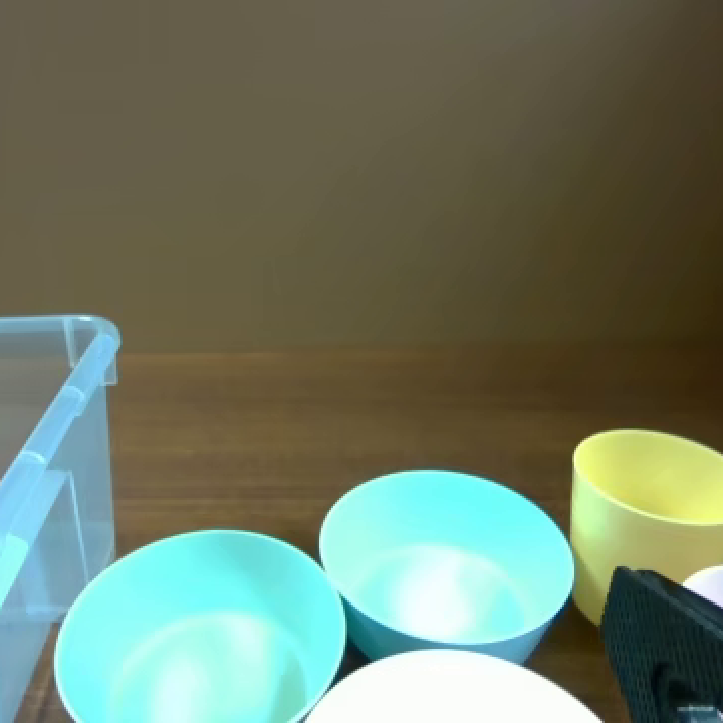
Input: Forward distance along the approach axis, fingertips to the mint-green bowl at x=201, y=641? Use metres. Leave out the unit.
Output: 0.16
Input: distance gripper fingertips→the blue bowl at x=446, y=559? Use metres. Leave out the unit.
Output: 0.29
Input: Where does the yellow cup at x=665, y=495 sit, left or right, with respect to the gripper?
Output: right
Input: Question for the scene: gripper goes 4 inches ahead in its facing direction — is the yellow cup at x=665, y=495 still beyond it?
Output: Yes
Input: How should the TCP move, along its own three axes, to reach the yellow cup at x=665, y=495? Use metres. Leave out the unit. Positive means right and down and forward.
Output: (0.18, 0.13, 0.21)
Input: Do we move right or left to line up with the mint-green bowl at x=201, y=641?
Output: left
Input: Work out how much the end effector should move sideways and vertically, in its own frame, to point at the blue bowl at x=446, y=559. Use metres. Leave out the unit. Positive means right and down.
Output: (0.08, 0.18)
